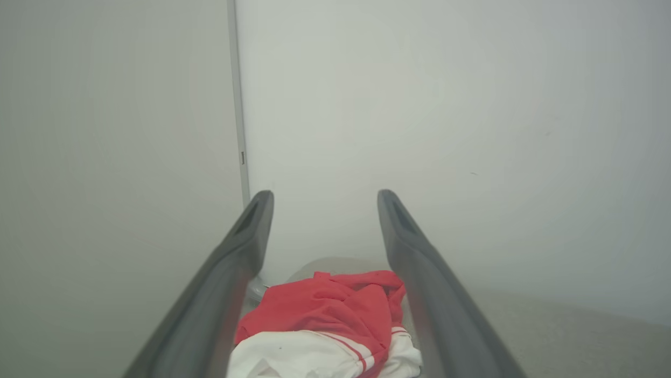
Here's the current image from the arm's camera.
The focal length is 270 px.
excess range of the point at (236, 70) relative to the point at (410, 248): 618 mm
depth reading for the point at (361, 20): 556 mm
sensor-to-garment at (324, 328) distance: 297 mm
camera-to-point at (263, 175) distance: 782 mm
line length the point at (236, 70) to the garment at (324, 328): 669 mm
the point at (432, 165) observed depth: 579 mm
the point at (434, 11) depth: 499 mm
